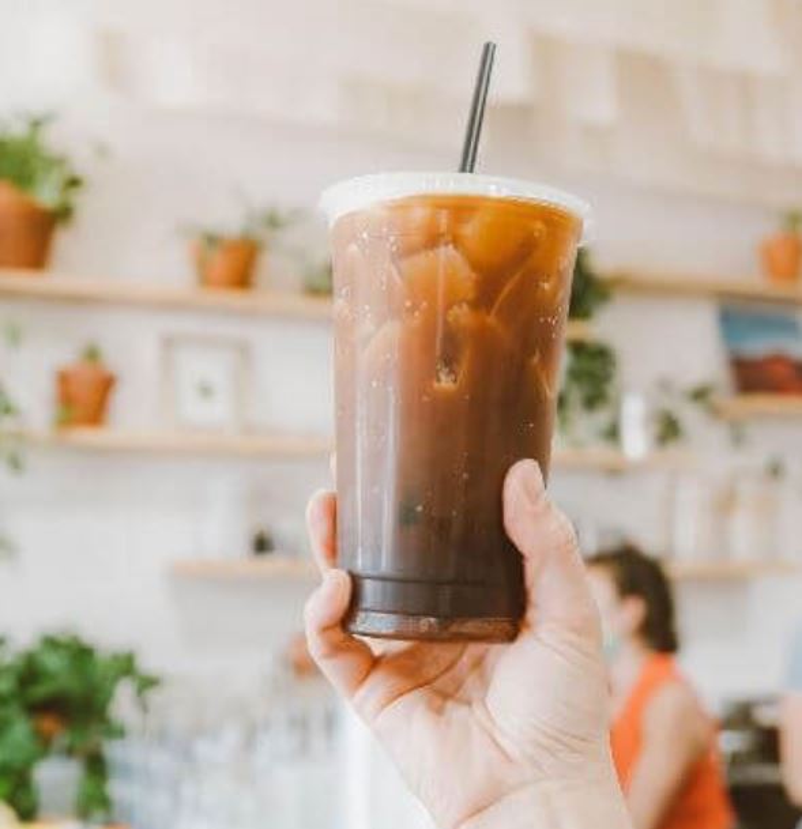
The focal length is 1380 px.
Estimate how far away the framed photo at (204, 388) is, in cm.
434.8
